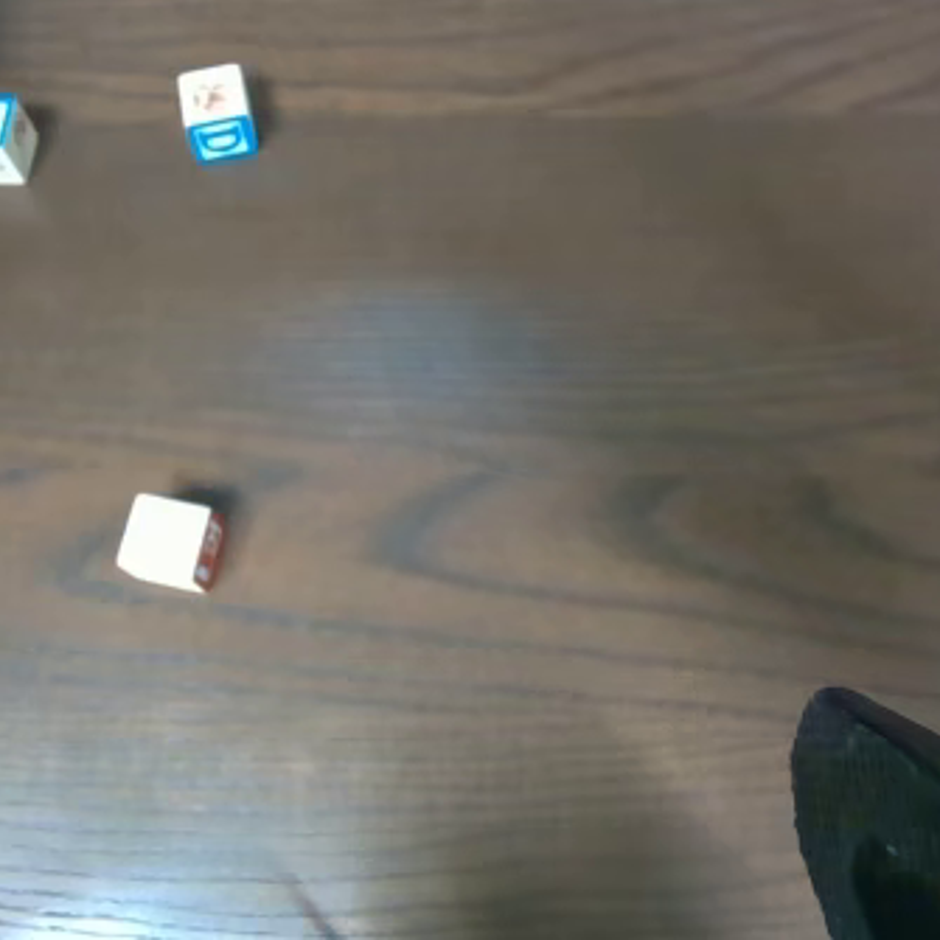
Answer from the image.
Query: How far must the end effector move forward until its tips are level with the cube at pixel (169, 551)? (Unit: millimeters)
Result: The approach depth from the fingertips to the cube at pixel (169, 551) is about 229 mm.
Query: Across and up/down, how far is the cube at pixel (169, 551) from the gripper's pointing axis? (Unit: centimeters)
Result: Aligning the claw with the cube at pixel (169, 551) in the gripper frame takes 6.7 cm to the left and 11.7 cm down.
